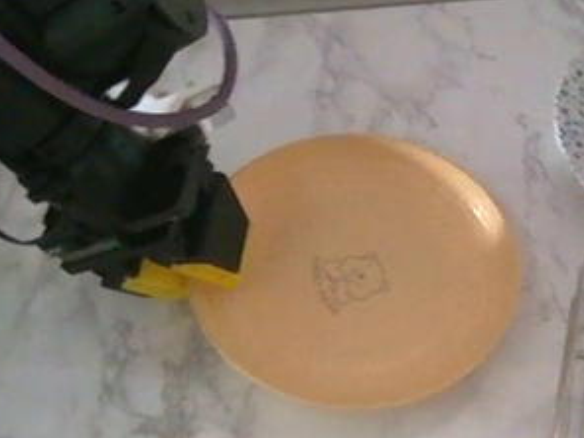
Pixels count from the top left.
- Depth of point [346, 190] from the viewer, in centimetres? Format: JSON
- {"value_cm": 51}
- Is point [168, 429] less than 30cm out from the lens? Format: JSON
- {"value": false}
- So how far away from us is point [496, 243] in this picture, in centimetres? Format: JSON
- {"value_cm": 47}
